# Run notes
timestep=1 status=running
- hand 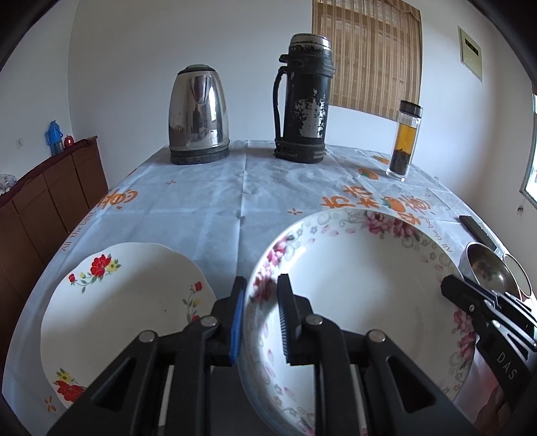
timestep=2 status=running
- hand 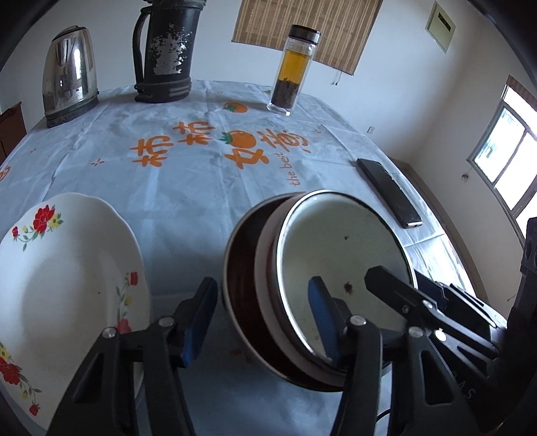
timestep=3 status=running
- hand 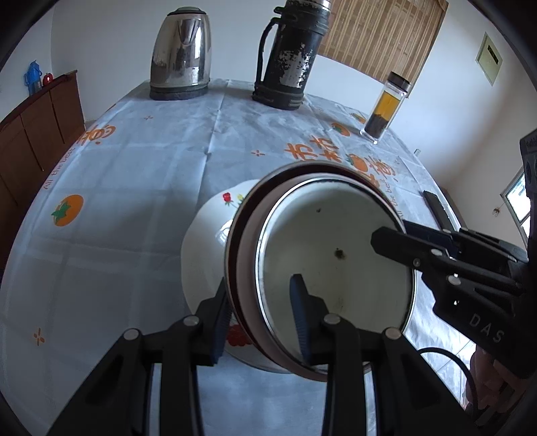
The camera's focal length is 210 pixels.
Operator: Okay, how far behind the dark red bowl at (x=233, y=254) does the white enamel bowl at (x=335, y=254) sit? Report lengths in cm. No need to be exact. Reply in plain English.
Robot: The white enamel bowl at (x=335, y=254) is farther by 5 cm.
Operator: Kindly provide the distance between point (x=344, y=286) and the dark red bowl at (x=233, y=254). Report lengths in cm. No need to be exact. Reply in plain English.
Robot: Straight line: 10 cm.
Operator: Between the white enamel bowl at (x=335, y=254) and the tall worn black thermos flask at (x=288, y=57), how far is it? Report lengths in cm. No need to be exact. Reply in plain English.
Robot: About 45 cm.
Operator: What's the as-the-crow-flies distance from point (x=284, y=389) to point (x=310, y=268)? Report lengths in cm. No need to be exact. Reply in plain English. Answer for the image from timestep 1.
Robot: roughly 9 cm
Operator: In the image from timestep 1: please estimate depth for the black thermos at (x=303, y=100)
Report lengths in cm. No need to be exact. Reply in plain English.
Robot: 39 cm from the camera.
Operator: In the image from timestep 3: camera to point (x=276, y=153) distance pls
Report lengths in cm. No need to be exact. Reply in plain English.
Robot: It's roughly 32 cm from the lens.
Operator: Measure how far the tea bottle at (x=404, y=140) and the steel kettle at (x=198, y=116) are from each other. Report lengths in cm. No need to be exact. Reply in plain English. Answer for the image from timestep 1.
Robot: approx 52 cm
